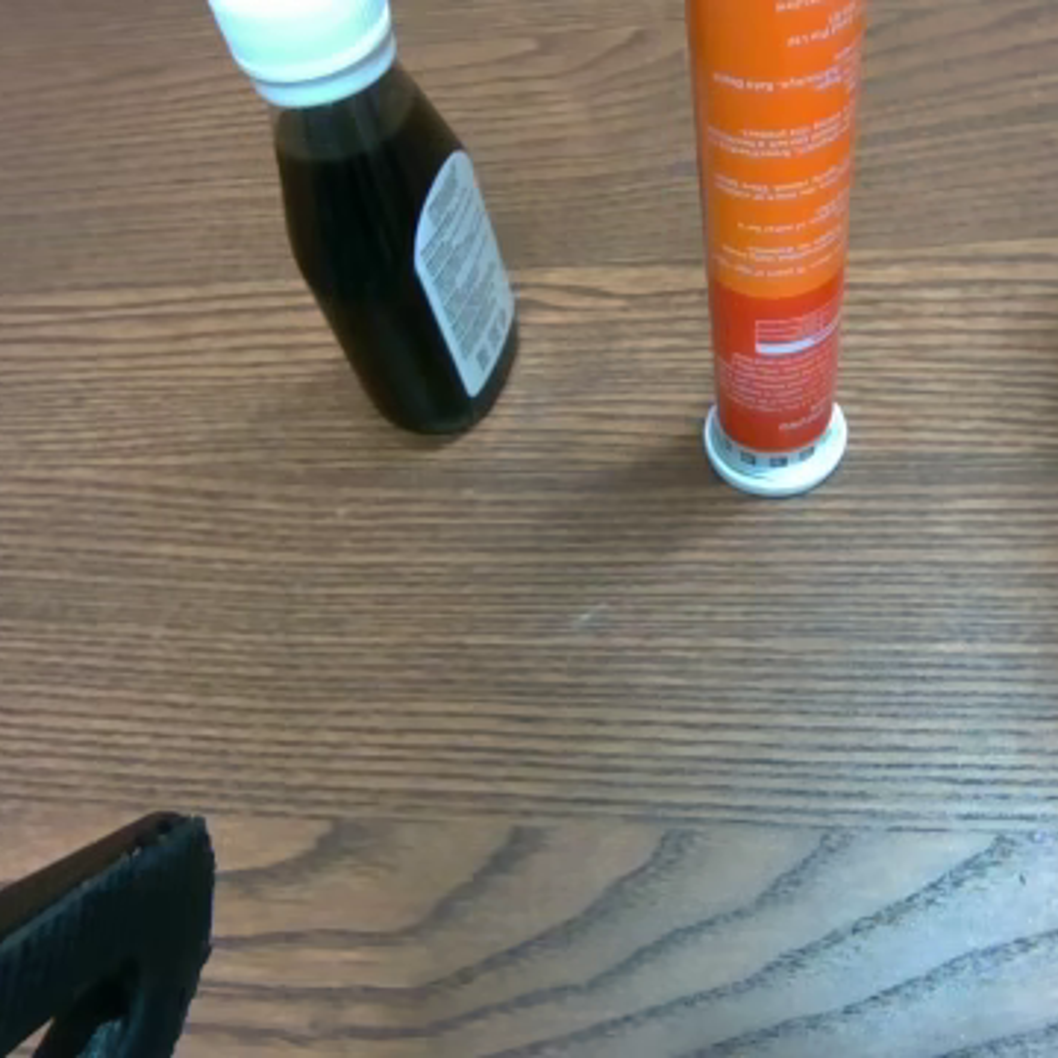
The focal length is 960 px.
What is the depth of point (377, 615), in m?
0.223
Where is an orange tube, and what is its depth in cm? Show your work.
Pixel: (774, 239)
Edge pixels: (706, 248), (847, 248)
Span in pixels = 847 - 706 = 141 px
Real span ~ 2.6 cm
Distance from the camera = focal length * real span / span in pixels = 960 * 2.6 / 141 = 17.7 cm
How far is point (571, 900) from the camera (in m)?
0.184
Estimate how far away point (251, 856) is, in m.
0.195
